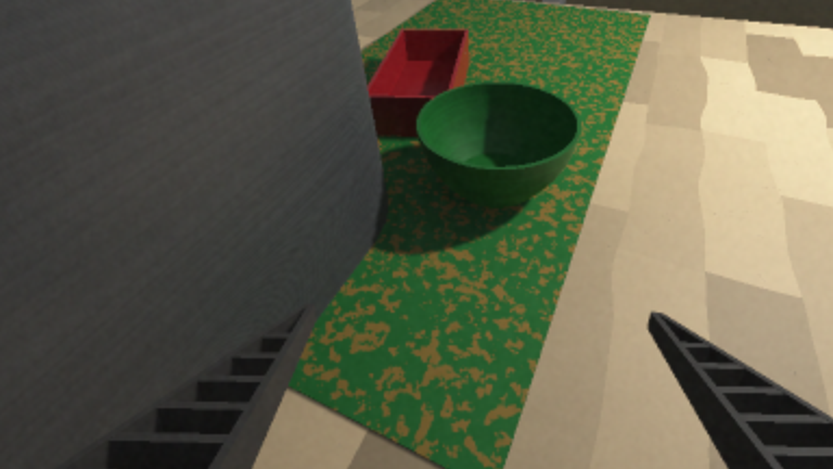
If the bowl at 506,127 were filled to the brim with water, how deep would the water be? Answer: 1.9 inches.
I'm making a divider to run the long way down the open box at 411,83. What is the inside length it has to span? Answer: 5.4 inches.
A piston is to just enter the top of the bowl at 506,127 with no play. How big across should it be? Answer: 3.9 inches.
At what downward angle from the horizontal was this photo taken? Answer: 46 deg.
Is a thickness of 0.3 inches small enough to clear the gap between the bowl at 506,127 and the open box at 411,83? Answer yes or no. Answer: Yes.
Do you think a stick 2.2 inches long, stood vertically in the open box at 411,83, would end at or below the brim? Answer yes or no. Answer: No.
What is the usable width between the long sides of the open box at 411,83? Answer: 2.5 inches.
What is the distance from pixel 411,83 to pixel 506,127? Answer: 5.5 inches.
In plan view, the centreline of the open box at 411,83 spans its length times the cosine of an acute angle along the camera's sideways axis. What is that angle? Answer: 79 deg.
